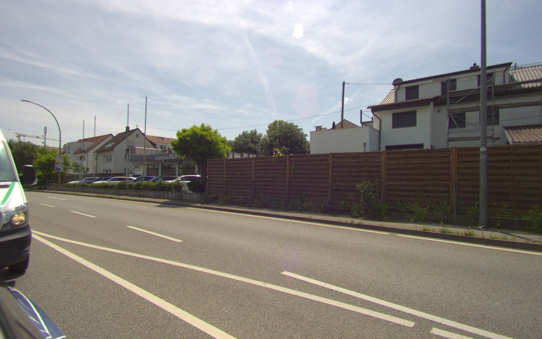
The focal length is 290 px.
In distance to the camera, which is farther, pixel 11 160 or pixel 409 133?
pixel 409 133

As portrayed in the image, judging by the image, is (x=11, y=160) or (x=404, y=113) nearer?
(x=11, y=160)

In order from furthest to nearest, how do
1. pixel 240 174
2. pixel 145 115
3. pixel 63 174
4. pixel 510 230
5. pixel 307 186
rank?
pixel 63 174 > pixel 145 115 > pixel 240 174 > pixel 307 186 > pixel 510 230

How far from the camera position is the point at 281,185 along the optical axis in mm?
11790

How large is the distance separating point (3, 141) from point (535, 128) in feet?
79.2

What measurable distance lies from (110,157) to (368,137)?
53710mm

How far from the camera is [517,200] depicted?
7.27 metres

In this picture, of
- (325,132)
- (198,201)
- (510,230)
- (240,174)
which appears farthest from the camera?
(325,132)

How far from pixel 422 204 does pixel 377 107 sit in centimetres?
1577

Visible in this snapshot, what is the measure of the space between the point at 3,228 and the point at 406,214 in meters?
8.95

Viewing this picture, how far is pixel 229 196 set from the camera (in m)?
13.9

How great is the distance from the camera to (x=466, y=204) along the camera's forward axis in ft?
25.7

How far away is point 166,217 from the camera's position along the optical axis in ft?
32.8

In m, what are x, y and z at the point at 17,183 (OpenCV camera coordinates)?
(-3.97, 0.21, 4.43)

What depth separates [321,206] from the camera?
10258mm

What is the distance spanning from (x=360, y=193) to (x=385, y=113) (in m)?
15.7

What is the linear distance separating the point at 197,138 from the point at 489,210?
1298 cm

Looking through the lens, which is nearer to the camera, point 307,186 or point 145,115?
point 307,186

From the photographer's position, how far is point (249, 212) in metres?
10.7

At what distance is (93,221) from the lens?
31.6 ft

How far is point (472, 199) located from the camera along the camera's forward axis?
25.6 feet

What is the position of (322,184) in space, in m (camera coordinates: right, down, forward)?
(1.88, 0.54, 10.63)

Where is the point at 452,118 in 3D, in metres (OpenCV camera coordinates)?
(13.84, -3.80, 22.27)
